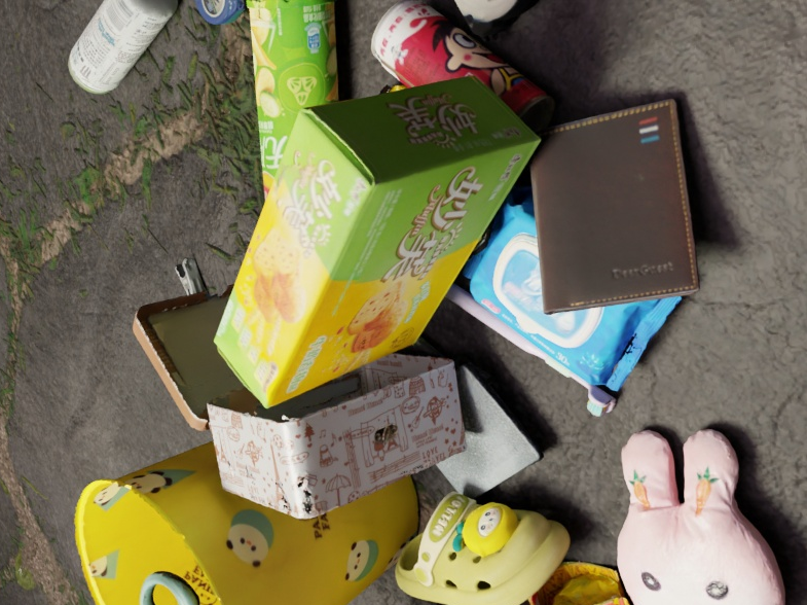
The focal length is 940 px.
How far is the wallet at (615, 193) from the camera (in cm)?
60.4
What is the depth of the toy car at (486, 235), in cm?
70.3
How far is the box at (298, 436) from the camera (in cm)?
79.9
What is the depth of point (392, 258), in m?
0.595
